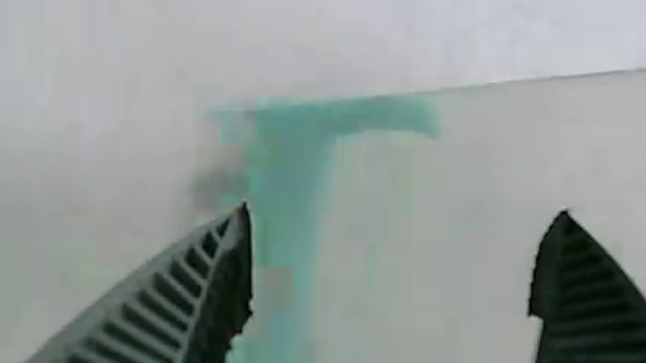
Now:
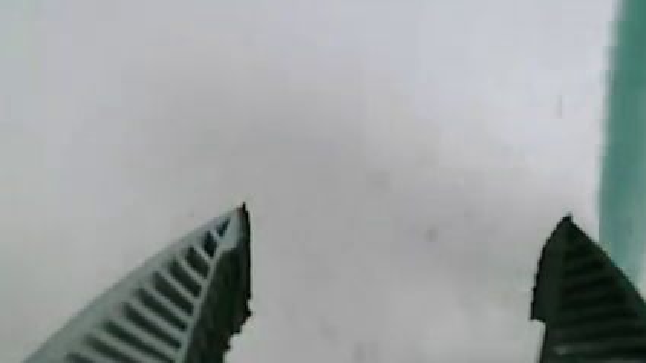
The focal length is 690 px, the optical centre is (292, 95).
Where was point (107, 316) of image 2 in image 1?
on the gripper
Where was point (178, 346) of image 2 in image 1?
on the gripper
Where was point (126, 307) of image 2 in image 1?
on the gripper
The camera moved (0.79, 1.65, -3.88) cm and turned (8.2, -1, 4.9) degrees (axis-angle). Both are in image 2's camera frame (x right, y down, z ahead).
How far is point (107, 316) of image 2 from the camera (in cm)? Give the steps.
In image 1: it moves with the camera, so can't triangulate
Estimated depth ~ 9.7 cm
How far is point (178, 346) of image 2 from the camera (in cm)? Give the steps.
In image 1: it moves with the camera, so can't triangulate
Estimated depth ~ 9.5 cm
